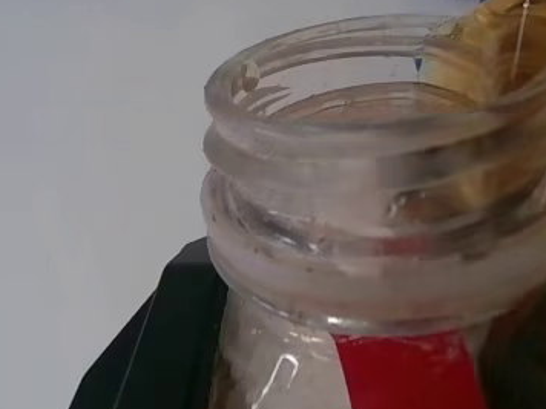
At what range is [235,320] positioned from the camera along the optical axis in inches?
2.73

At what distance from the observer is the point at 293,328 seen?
0.065 meters

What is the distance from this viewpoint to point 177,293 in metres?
0.072

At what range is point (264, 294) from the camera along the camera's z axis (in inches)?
2.64

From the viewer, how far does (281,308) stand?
6.6 centimetres
